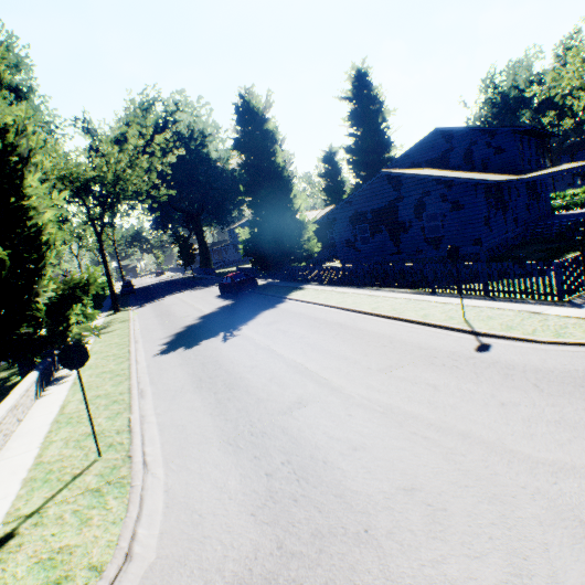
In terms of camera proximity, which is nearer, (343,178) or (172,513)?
(172,513)

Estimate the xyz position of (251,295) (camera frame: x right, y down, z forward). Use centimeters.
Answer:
(-314, 12, 2607)

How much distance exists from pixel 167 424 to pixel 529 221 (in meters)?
30.5

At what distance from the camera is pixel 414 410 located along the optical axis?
22.4 feet

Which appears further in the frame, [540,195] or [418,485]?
[540,195]

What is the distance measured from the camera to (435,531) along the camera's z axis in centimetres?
426

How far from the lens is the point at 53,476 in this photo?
6.64m

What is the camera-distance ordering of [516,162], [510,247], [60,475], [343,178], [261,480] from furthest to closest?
1. [343,178]
2. [516,162]
3. [510,247]
4. [60,475]
5. [261,480]

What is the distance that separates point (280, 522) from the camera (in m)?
4.76

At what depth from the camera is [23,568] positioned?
4620mm

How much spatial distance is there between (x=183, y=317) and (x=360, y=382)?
16.6m

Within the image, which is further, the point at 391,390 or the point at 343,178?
the point at 343,178

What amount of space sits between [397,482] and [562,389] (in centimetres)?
380

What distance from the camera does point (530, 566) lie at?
12.2 feet

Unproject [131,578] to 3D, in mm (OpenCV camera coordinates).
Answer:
(-1915, 3371, 4309)

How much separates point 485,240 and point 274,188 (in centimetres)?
1511

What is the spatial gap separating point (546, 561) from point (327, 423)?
12.1 feet

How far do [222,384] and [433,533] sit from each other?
6.63 meters

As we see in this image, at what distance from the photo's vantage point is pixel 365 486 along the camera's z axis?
5.13 m

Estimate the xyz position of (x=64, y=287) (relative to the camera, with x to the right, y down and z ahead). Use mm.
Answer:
(-9765, -252, 14679)

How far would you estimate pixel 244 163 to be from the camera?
28.4 meters

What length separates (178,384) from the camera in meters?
10.5

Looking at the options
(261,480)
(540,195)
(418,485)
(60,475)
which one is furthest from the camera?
(540,195)
